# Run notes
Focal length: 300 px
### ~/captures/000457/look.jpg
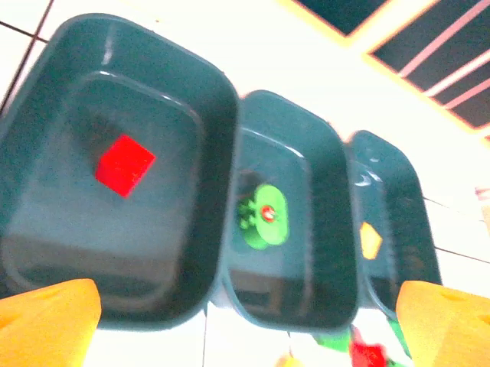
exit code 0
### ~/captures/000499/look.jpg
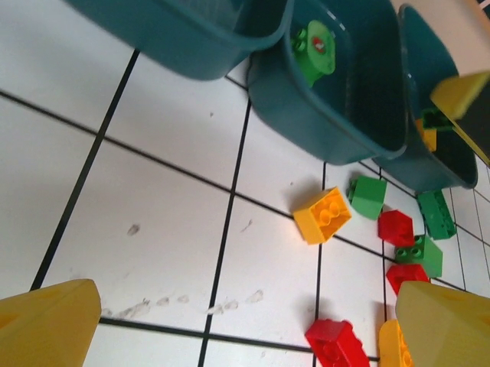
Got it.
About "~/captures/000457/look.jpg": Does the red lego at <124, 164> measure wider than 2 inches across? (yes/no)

No

